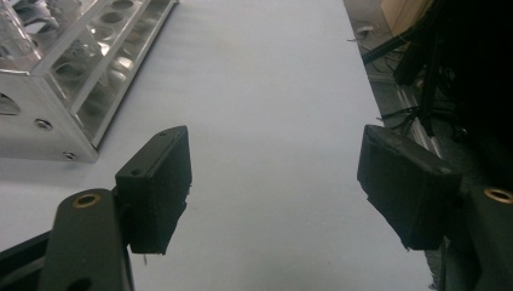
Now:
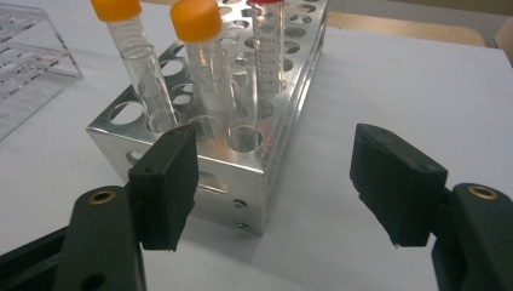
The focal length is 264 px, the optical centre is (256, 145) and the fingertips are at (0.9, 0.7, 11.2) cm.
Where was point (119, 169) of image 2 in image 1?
out of view
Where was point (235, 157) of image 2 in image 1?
out of view
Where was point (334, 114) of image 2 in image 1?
[184, 53]
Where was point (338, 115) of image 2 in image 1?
[187, 54]
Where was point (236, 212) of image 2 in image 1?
[50, 138]
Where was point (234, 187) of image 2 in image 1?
[18, 101]
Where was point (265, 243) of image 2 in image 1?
[97, 168]
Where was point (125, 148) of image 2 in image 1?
out of view
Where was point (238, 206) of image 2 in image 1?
[43, 127]
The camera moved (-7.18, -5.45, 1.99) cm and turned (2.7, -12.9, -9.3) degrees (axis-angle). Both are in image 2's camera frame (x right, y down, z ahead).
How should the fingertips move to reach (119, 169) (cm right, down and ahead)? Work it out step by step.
Same point in image 1: out of view, so can't triangulate
Depth ≈ 16.7 cm
Right of the camera = (x − centre x) × depth / focal length = (119 − 256) × 16.7 / 264 = -8.7 cm
Down from the camera = (y − centre y) × depth / focal length = (169 − 145) × 16.7 / 264 = 1.5 cm
From the fingertips = (right, down, depth) − fingertips = (-8.7, 1.5, 16.7) − (0.9, 0.7, 11.2) = (-9.6, 0.8, 5.5) cm
If I closed now, would that point be between the fingertips? no
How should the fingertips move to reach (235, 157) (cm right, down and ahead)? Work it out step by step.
Same point in image 1: out of view, so can't triangulate
Depth ≈ 12.6 cm
Right of the camera = (x − centre x) × depth / focal length = (235 − 256) × 12.6 / 264 = -1.0 cm
Down from the camera = (y − centre y) × depth / focal length = (157 − 145) × 12.6 / 264 = 0.6 cm
From the fingertips = (right, down, depth) − fingertips = (-1.0, 0.6, 12.6) − (0.9, 0.7, 11.2) = (-1.9, -0.1, 1.4) cm
If I closed now, would that point be between the fingertips? maybe
